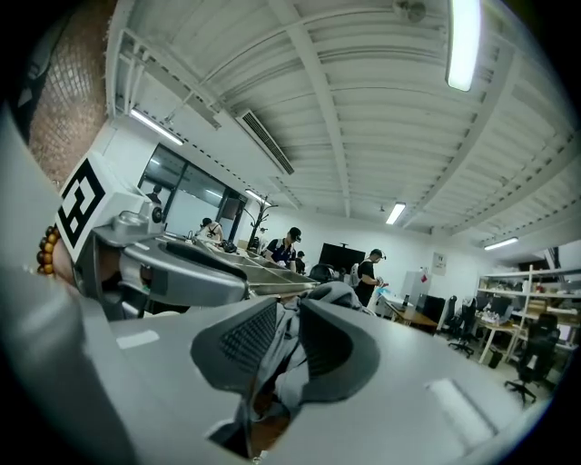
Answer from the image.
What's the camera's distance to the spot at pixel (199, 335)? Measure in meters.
0.051
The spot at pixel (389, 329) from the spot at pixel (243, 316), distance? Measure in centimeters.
8.8
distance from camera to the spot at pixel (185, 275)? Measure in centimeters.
8.4
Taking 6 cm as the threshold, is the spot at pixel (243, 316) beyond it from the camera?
Yes
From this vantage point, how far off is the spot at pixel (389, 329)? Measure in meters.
0.057
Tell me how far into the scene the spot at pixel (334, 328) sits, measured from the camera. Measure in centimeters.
6.8
